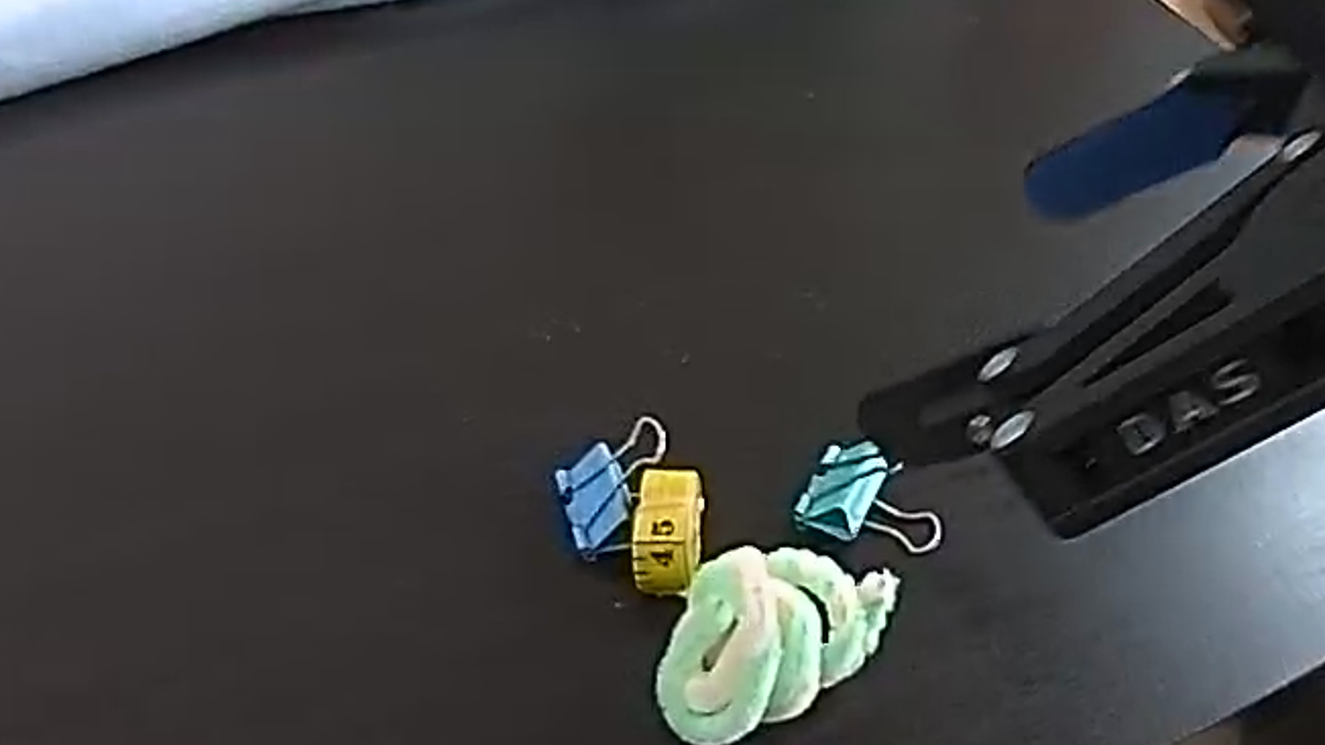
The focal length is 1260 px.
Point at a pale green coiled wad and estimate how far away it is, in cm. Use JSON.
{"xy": [764, 644], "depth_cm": 24.2}
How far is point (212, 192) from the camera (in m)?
0.354
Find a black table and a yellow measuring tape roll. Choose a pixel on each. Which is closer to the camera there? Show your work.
Black table: at (180, 273), depth ≈ 32.8 cm
Yellow measuring tape roll: at (662, 528), depth ≈ 27.5 cm
Comparison: 27.5 < 32.8
Closer to the camera: yellow measuring tape roll
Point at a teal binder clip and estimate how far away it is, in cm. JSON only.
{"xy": [845, 491], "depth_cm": 30.2}
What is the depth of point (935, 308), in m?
0.365
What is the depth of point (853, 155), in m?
0.411
